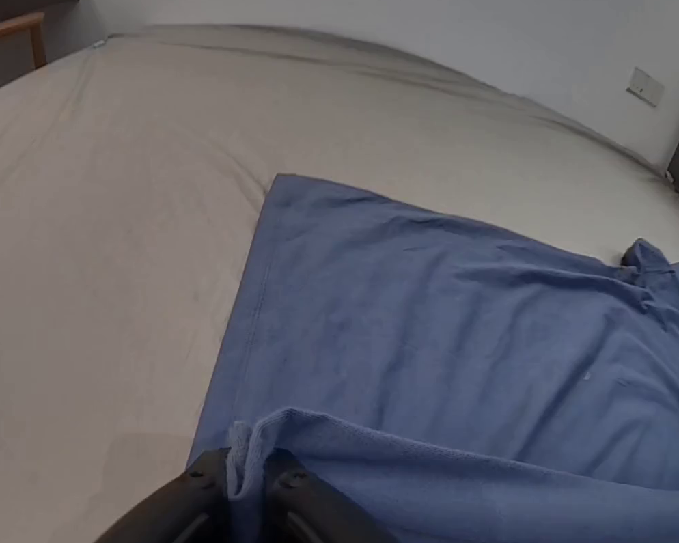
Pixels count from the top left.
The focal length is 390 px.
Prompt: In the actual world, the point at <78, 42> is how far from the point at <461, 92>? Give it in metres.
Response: About 1.297 m

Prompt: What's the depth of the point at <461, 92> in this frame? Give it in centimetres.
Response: About 92.0 cm

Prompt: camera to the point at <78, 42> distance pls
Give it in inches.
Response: About 40.6 in

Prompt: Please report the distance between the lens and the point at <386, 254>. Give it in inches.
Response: About 13.7 in

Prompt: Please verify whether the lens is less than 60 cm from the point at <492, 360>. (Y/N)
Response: Y

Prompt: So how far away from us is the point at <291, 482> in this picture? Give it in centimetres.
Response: About 8.6 cm

